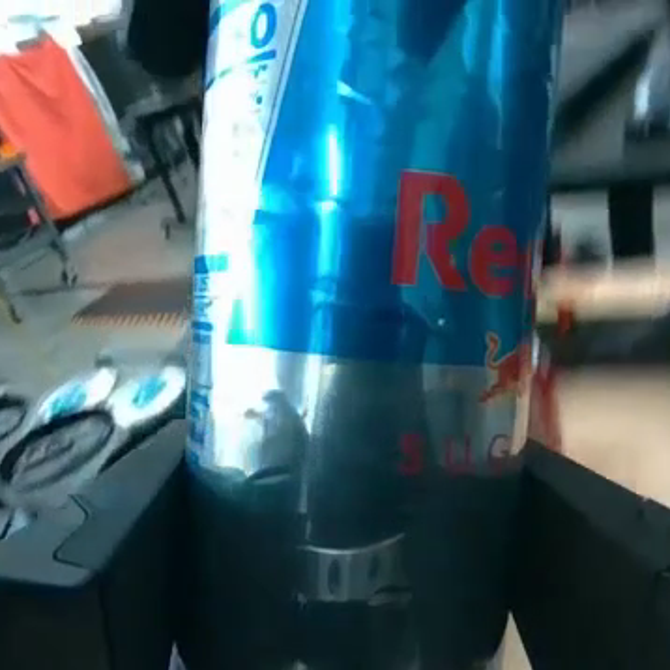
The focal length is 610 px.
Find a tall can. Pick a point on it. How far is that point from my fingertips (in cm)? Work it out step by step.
Where the fingertips would meet: at (338, 448), depth ≈ 11.0 cm
Tall can: at (378, 115), depth ≈ 7.0 cm
Forward = object depth - fingertip depth = 7.0 - 11.0 = -4.0 cm
Right of the fingertips ≈ 0.1 cm
Down from the fingertips ≈ -4.5 cm
Distance = sqrt(forward^2 + right^2 + down^2) = sqrt((-4.0)^2 + 0.1^2 + (-4.5)^2) = 6.0 cm
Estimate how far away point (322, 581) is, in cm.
7.2
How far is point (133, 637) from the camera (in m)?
0.068
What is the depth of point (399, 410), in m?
0.072
